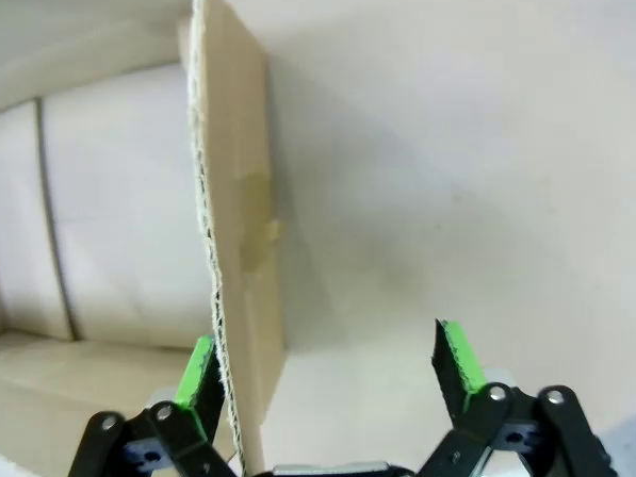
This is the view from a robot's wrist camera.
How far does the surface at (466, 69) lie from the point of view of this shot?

258 millimeters

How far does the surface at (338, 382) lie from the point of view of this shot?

312 millimeters

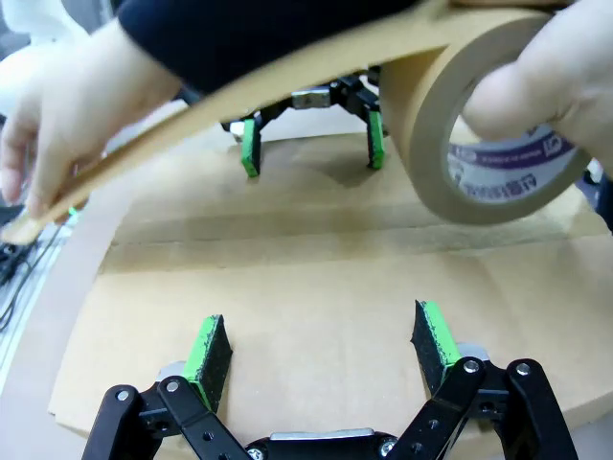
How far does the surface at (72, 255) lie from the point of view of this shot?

372 millimeters

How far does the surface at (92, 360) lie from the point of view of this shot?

149 millimeters

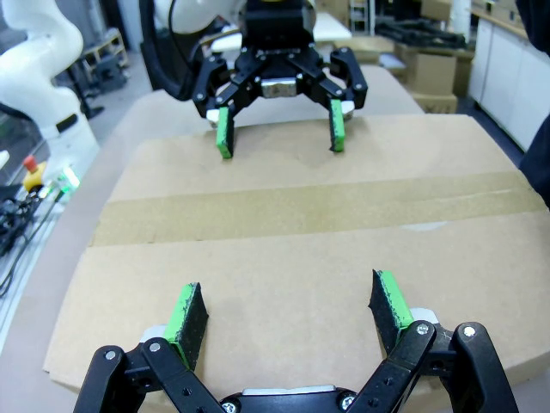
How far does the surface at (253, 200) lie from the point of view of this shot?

201 millimeters

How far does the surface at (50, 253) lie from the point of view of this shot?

341 millimeters

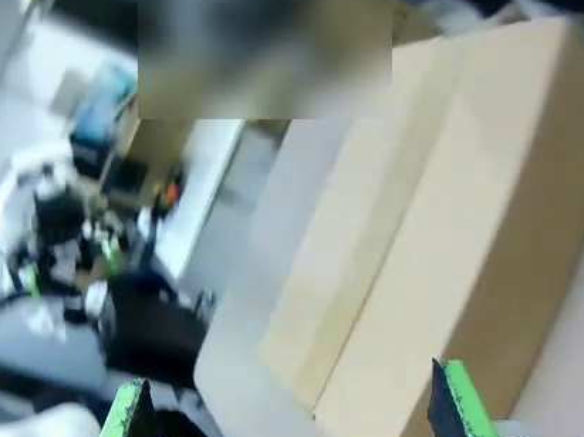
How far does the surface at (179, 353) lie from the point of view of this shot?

2674 millimeters

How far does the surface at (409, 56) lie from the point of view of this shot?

480 millimeters

